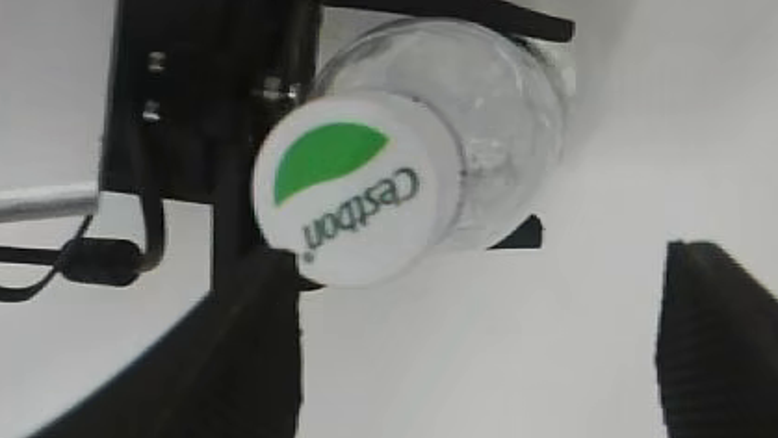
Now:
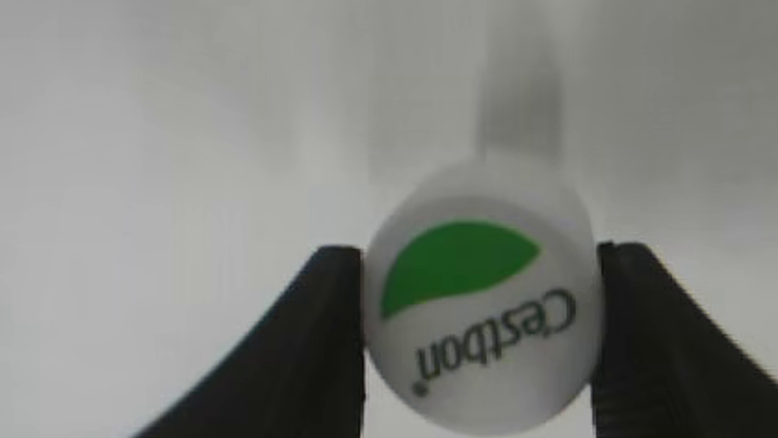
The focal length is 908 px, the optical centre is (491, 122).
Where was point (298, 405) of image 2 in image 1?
on the gripper
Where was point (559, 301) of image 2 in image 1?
moved
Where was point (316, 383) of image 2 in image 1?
on the gripper
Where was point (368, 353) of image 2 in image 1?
on the gripper
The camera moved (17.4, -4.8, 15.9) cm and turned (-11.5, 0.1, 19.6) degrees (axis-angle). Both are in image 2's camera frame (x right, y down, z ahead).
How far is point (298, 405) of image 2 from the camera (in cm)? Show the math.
Same point in image 1: it moves with the camera, so can't triangulate
Depth: about 8.2 cm
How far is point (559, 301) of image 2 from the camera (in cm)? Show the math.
Same point in image 1: it moved, so can't triangulate
Depth: about 10.7 cm
